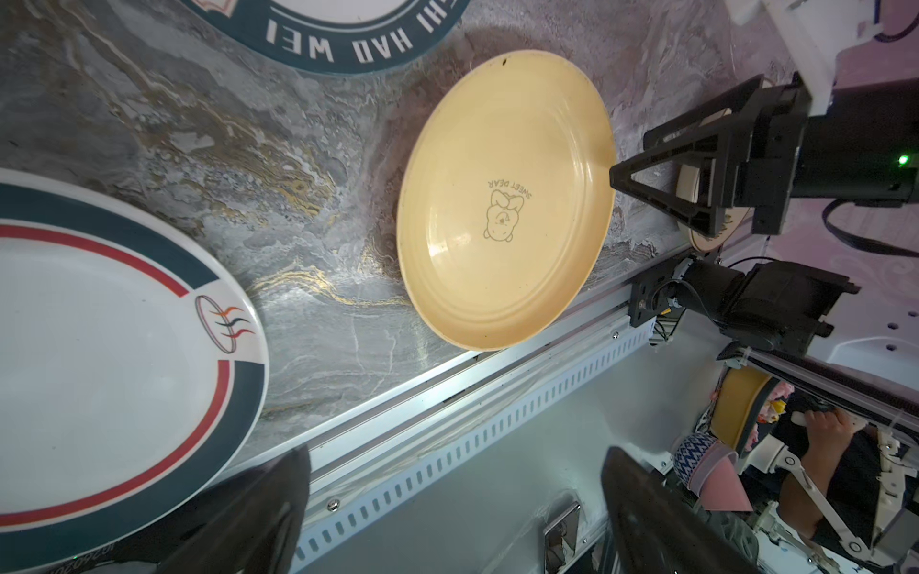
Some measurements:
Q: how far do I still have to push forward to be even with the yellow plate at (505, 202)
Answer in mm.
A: 192 mm.
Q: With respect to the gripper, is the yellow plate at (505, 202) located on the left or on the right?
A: Right.
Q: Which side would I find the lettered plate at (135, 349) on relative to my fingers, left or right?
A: Left.
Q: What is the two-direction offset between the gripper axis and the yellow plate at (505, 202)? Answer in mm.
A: Right by 42 mm, up by 26 mm.
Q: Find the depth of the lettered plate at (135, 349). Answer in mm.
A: 164 mm.
